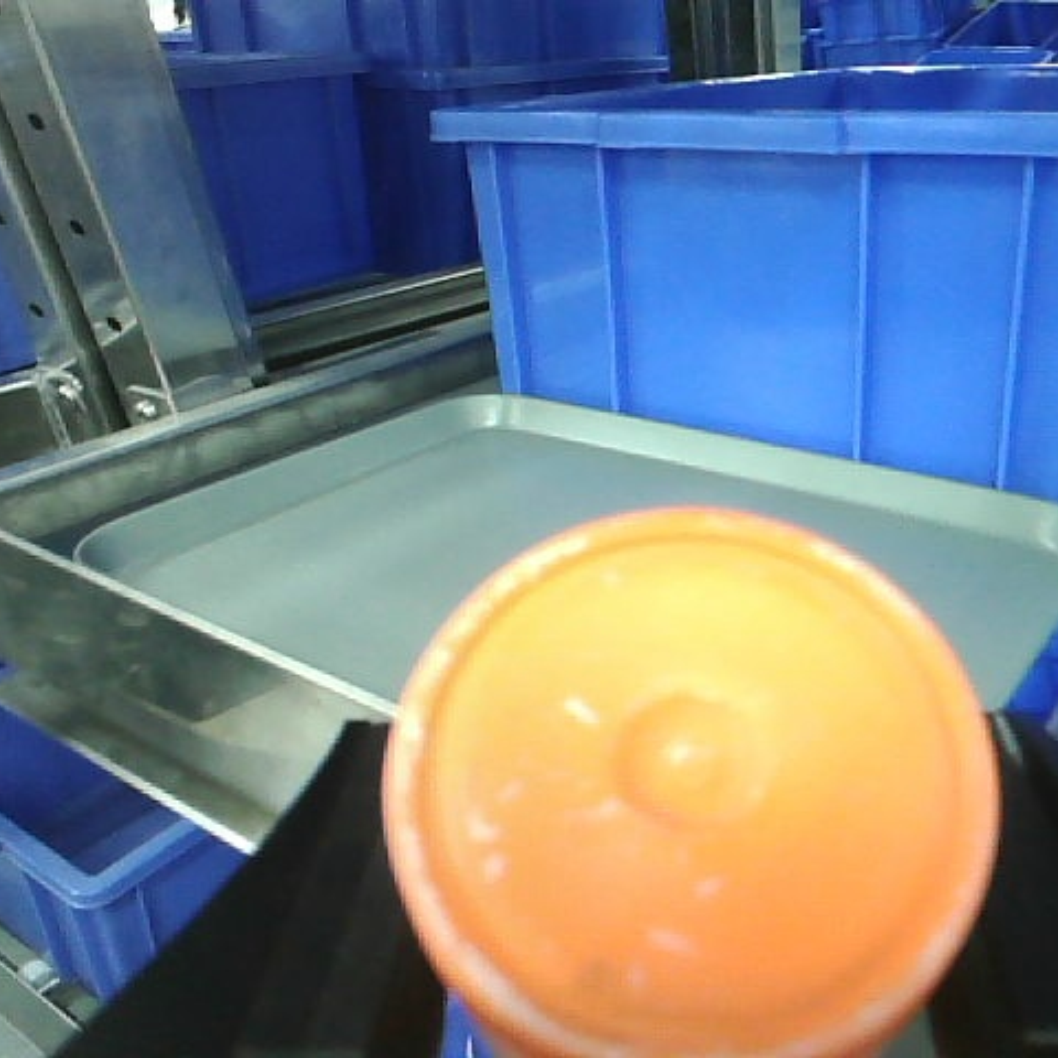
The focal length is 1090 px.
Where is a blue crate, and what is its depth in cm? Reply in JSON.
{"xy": [847, 267], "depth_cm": 47.0}
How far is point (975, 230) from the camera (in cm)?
43.4
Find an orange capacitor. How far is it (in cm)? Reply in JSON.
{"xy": [693, 772], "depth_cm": 8.9}
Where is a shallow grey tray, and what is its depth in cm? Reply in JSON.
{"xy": [364, 554], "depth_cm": 45.9}
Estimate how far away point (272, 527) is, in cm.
48.5
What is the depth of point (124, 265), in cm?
54.4
